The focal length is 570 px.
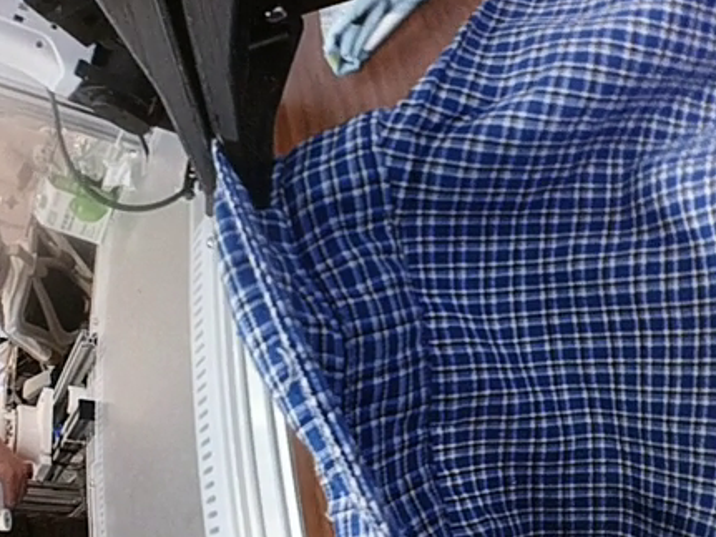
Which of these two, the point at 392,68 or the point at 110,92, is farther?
the point at 110,92

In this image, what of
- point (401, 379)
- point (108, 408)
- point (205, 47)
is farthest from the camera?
point (108, 408)

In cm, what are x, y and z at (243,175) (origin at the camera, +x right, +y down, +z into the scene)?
(-2.7, -2.1, 12.7)

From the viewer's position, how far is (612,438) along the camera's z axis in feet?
0.48

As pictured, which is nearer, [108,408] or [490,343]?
[490,343]

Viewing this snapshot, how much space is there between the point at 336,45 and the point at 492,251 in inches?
8.46

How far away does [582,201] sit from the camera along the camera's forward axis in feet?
0.51

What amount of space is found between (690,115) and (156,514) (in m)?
0.50

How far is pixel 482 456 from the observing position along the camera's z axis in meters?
0.15

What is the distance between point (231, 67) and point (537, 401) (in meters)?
0.12

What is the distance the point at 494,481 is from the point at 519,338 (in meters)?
0.04

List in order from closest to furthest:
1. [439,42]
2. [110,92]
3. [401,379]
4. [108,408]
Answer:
[401,379] < [439,42] < [110,92] < [108,408]

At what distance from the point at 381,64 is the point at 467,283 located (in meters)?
0.19

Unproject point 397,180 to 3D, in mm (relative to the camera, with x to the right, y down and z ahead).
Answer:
(11, -25, 157)

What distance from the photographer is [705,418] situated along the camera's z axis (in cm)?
12.5

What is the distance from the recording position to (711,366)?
4.95 inches

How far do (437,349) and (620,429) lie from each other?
0.06m

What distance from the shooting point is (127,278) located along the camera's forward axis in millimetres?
675

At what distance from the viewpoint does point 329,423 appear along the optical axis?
106mm

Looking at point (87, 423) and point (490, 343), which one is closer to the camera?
point (490, 343)

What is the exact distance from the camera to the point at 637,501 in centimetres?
13.7

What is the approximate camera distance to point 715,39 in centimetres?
12.6

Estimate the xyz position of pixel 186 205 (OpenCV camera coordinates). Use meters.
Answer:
(-0.166, -0.061, 0.527)
